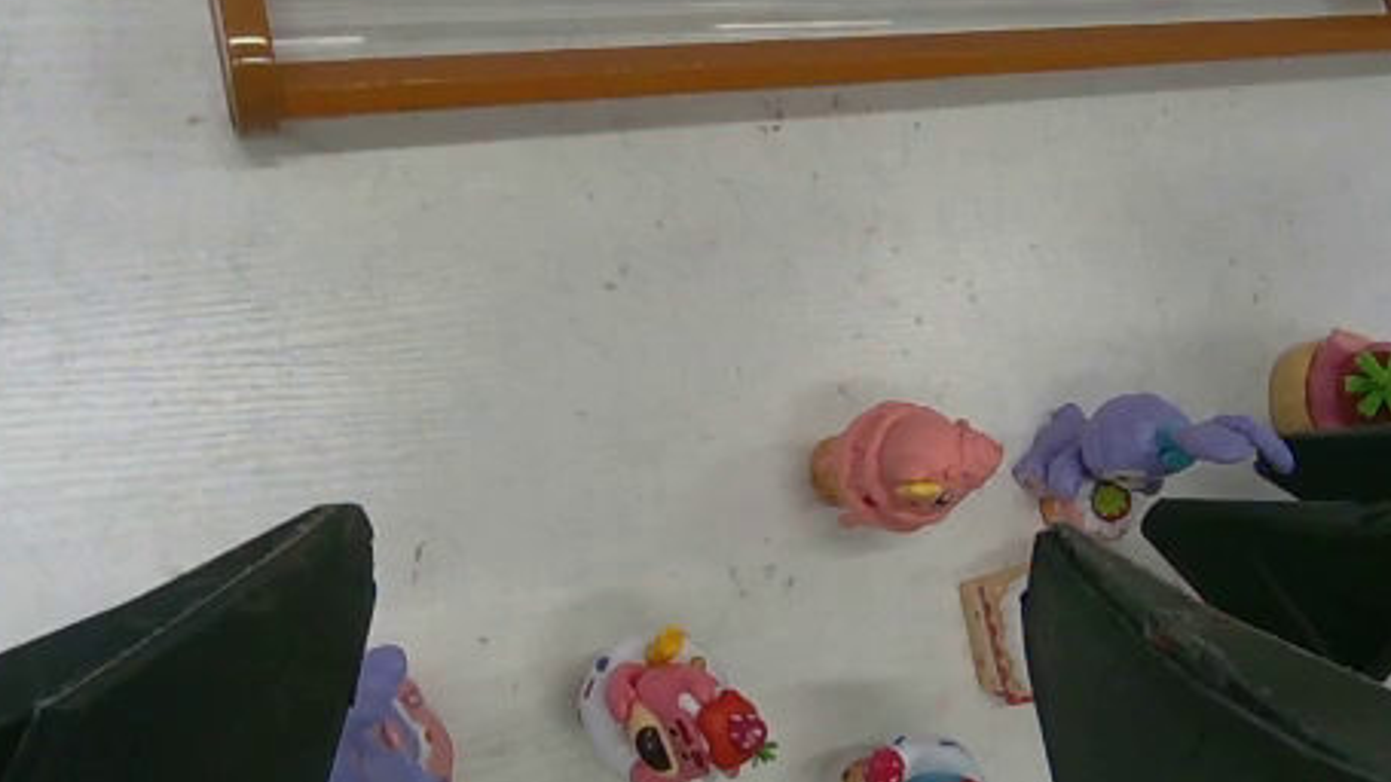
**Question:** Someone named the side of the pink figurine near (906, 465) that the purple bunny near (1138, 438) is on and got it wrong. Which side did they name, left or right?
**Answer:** left

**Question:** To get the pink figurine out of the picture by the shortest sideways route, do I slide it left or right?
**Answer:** right

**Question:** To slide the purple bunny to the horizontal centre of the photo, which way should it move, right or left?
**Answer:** left

